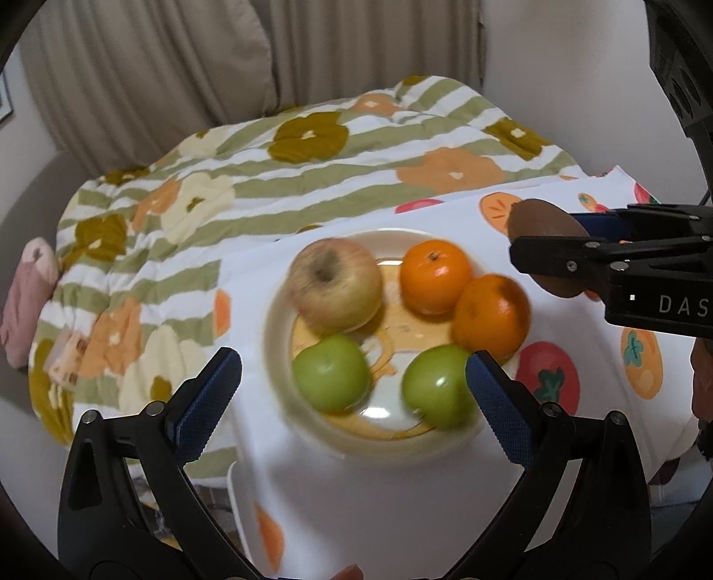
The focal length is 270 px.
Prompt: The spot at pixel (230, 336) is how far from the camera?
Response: 23.4 centimeters

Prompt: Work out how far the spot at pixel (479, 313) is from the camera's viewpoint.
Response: 15.4 centimeters

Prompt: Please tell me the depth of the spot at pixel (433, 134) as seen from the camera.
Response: 70.0 centimeters

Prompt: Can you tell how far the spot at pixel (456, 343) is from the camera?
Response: 17.6 centimeters

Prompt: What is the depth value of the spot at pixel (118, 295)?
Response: 52.5 centimeters

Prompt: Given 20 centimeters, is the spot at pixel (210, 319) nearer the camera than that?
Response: no

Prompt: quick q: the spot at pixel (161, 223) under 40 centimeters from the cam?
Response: no

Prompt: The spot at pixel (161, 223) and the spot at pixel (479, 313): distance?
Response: 83.3 centimeters

